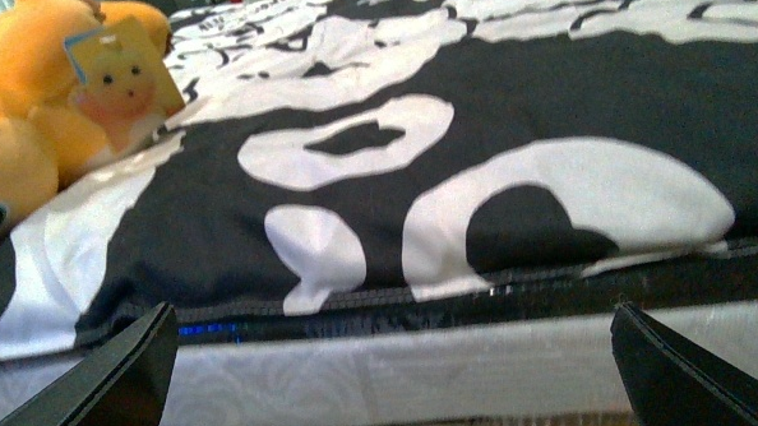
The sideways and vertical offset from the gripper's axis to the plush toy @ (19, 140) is 20.0cm left and 4.2cm down.
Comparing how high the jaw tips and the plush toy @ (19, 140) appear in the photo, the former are lower.
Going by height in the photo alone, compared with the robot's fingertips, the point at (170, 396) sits lower.
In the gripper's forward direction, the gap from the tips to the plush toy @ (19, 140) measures 19.7cm.
